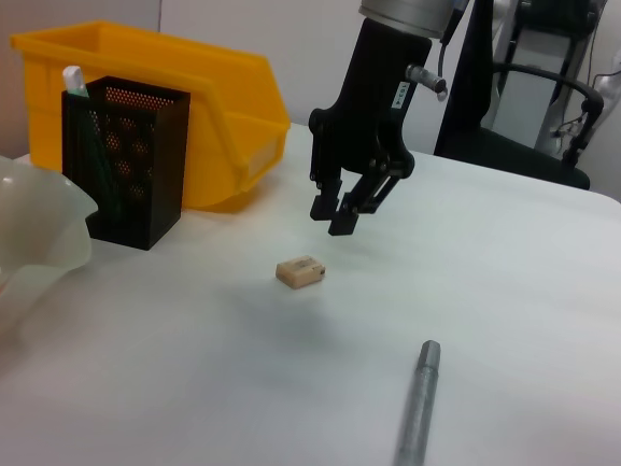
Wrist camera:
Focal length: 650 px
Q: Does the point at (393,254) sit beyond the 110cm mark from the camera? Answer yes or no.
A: No.
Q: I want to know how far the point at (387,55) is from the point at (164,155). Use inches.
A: 7.3in.
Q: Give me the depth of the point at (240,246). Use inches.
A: 20.8in.
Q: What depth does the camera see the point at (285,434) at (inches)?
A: 13.6in.
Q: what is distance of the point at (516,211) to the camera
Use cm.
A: 70.3cm.
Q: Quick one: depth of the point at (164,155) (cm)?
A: 48.5cm.
